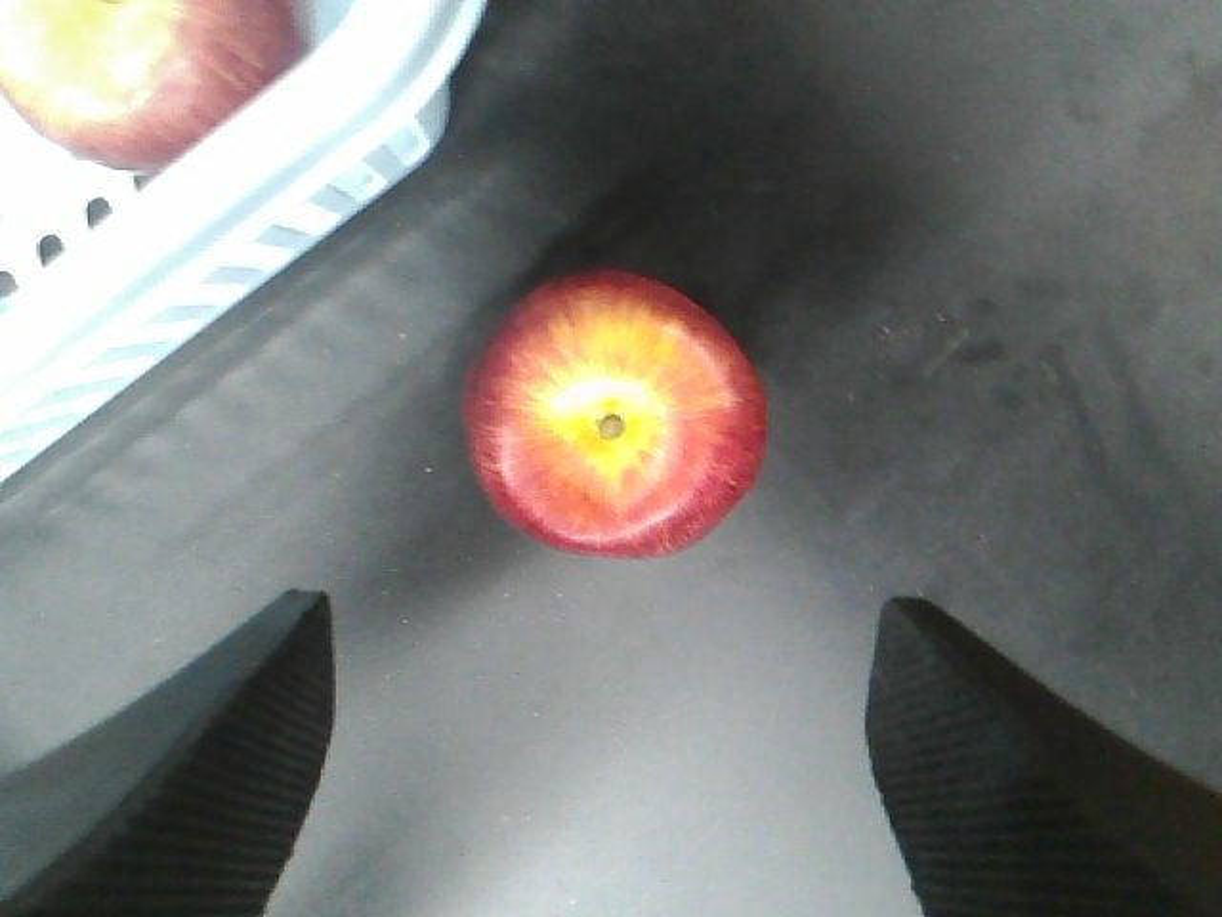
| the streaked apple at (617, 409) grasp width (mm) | 75 |
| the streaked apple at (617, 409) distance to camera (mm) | 233 |
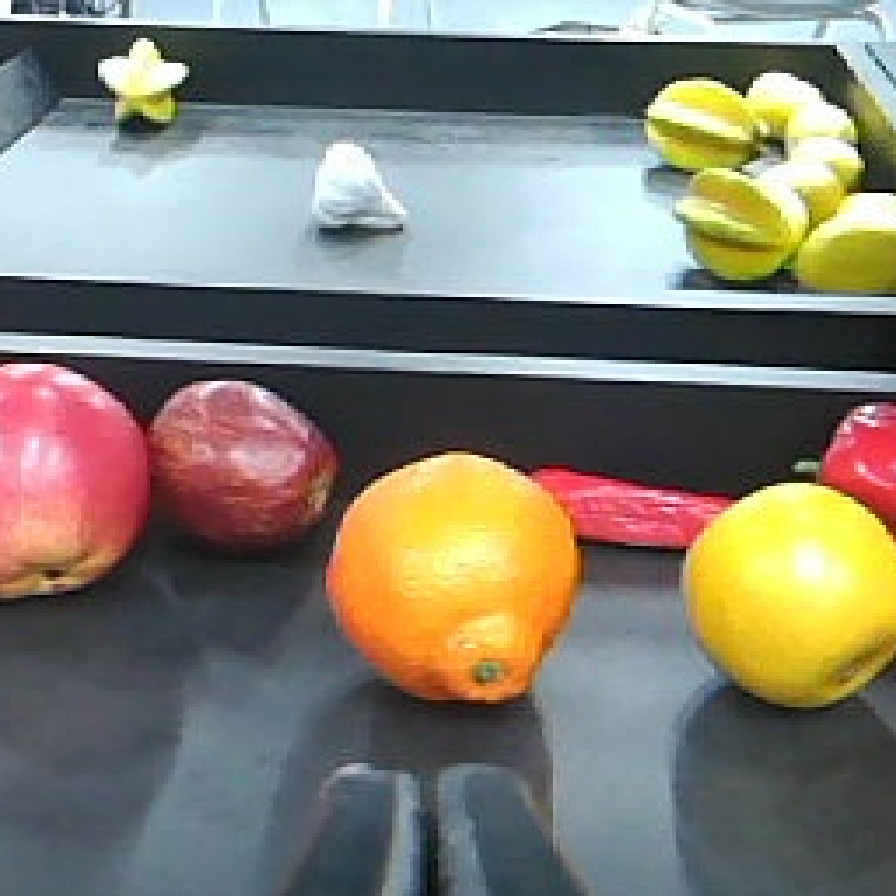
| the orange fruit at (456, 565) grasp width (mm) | 88 |
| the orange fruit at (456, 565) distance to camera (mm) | 607 |
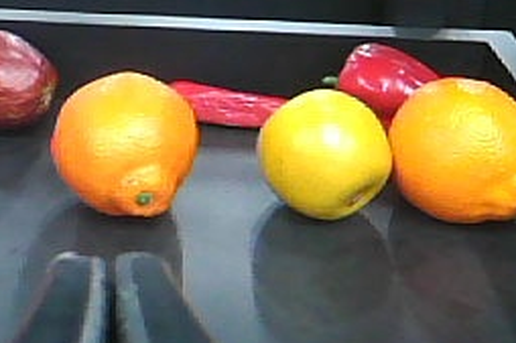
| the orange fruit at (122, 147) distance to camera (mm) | 606 |
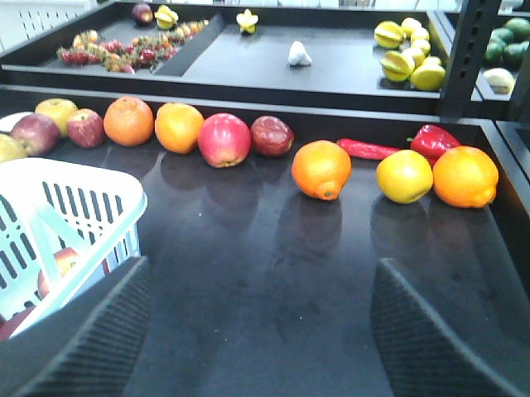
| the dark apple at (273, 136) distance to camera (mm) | 727 |
